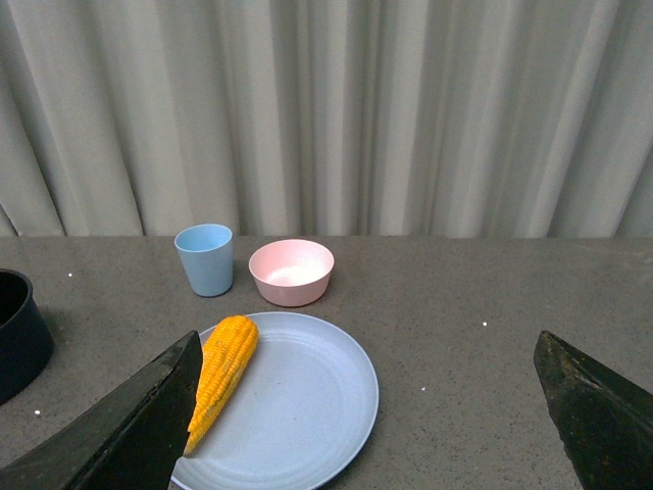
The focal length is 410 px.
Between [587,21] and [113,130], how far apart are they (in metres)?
0.714

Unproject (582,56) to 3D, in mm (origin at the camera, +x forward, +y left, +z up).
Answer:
(570, -361, 274)

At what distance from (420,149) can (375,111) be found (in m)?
0.096

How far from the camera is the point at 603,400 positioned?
78mm

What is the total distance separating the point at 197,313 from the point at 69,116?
1.194 feet

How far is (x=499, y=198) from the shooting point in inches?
28.31

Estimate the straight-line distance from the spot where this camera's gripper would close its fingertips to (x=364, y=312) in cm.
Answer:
44.5

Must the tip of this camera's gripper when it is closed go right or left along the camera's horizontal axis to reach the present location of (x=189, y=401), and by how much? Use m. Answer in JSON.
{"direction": "left", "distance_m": 0.039}

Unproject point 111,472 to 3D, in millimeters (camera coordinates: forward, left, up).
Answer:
(66, 35, -36)

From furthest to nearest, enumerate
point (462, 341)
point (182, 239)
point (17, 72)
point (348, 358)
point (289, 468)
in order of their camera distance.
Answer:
point (17, 72)
point (182, 239)
point (462, 341)
point (348, 358)
point (289, 468)

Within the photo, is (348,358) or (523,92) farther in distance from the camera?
(523,92)

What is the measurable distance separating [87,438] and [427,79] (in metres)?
0.643

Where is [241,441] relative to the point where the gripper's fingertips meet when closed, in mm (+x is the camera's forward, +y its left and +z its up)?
(274, 87, -155)

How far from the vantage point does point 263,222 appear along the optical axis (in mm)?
739

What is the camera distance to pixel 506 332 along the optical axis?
1.657ft

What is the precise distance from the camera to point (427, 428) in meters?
0.391

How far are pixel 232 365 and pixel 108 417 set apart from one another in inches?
14.03

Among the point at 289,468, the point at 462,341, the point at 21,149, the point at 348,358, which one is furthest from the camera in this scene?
the point at 21,149

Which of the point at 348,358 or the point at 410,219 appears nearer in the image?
the point at 348,358

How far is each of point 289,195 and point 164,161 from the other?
8.23 inches

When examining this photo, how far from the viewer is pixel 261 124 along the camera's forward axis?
2.094ft

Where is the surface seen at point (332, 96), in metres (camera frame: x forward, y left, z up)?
(0.625, -0.008, 0.237)

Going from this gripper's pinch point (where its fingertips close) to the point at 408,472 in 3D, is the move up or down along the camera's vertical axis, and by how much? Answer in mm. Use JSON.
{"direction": "down", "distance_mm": 173}

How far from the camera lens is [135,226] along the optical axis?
73.3 cm

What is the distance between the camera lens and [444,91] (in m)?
0.638

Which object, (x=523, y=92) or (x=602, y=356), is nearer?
(x=602, y=356)

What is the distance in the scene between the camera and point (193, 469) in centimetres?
34.6
